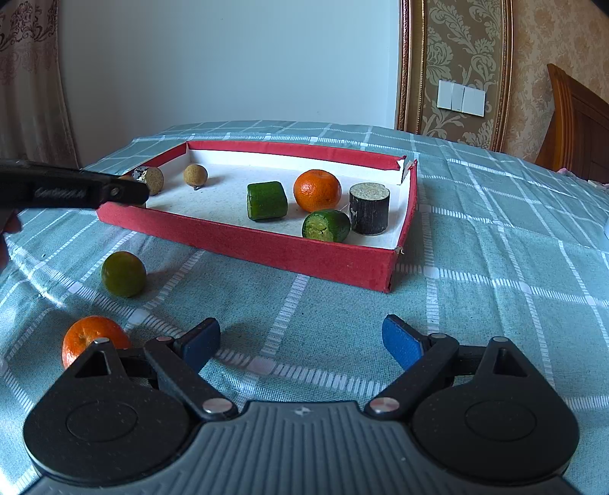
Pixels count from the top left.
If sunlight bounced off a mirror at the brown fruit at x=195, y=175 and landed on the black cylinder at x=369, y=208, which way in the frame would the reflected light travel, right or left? right
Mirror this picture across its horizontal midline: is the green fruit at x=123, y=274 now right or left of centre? left
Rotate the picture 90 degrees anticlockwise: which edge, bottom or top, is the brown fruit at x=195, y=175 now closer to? bottom
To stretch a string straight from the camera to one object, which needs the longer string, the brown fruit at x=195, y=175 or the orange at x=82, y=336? the brown fruit
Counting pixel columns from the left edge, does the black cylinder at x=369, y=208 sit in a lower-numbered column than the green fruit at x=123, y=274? no
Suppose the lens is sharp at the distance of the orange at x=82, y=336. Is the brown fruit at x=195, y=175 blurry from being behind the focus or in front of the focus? behind the focus
